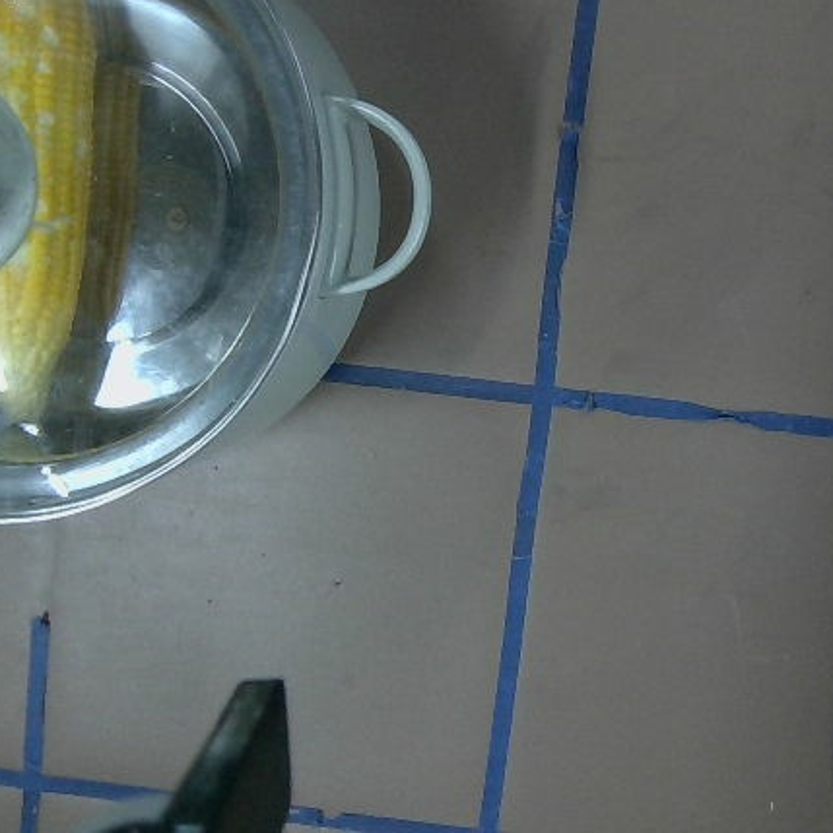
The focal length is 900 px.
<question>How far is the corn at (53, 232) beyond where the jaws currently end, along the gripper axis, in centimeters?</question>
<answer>21.7</answer>
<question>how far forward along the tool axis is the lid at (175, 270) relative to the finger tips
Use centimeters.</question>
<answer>26.0</answer>
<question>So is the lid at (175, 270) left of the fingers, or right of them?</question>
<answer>left</answer>
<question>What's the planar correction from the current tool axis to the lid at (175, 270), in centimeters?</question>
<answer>left 15.5, up 7.3</answer>
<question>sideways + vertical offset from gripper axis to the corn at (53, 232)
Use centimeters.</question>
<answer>left 19.0, up 8.9</answer>
